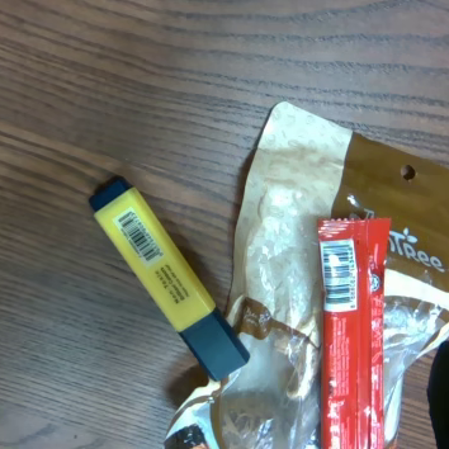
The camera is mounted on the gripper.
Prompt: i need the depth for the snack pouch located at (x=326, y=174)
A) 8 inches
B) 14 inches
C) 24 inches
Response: A)

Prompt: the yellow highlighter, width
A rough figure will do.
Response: 1 inch.

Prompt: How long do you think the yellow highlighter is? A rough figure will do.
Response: 5 inches.

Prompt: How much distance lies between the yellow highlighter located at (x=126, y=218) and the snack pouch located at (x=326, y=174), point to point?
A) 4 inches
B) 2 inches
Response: A)

